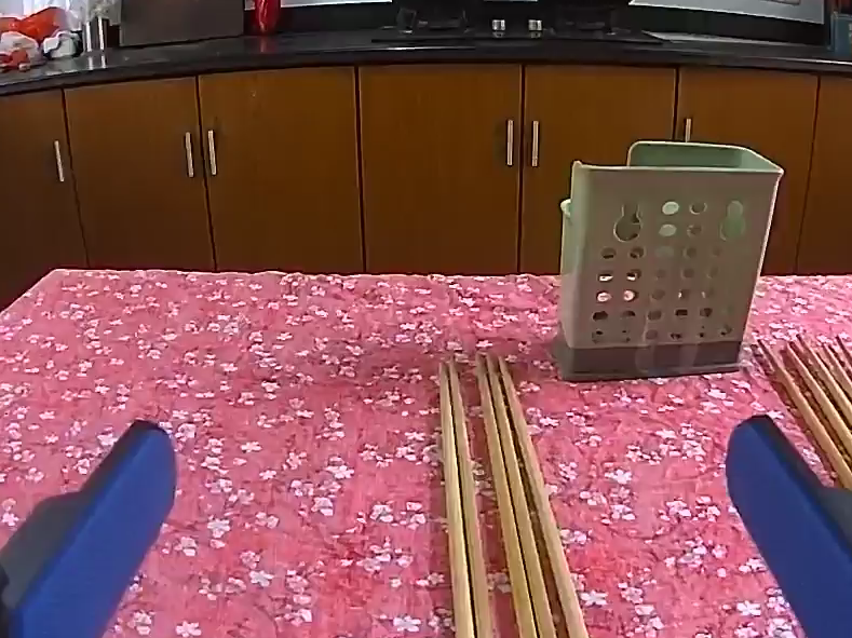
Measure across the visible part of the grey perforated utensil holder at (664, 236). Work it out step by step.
Real size ≈ 15.4 cm
Opposite edges: (663, 375), (673, 143)
Apparent size = √((673 - 663)² + (375 - 143)²) = 232 px
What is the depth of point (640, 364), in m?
0.416
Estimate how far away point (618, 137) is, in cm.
153.4
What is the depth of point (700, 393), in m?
0.400
